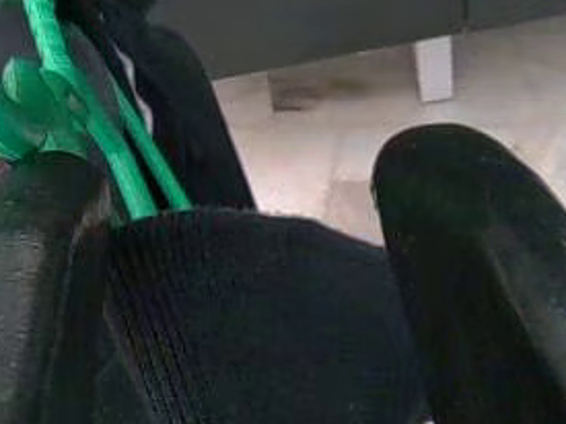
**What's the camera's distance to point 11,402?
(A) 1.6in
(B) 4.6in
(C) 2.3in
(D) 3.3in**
C

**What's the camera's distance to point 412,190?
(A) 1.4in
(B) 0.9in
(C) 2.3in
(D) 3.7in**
D

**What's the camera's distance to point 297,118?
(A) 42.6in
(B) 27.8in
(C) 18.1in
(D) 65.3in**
A

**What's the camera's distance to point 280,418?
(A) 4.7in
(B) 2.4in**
A

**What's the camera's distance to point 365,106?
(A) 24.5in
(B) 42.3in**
B

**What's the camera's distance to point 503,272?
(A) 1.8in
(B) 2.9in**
B

